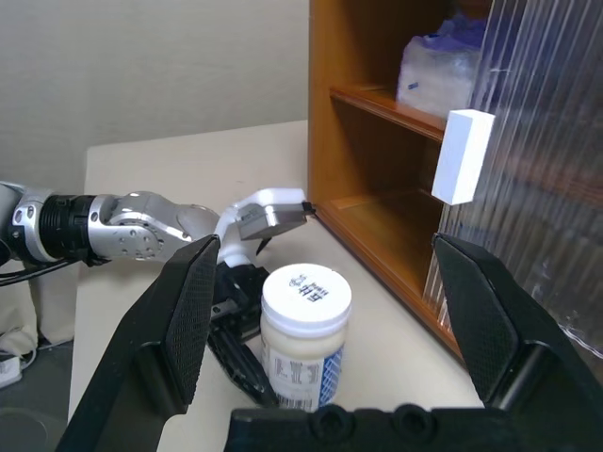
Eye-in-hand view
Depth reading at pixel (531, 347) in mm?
68 mm
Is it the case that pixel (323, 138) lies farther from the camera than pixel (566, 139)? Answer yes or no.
Yes
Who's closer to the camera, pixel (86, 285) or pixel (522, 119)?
Pixel (522, 119)
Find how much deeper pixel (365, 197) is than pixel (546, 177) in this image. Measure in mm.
272 mm
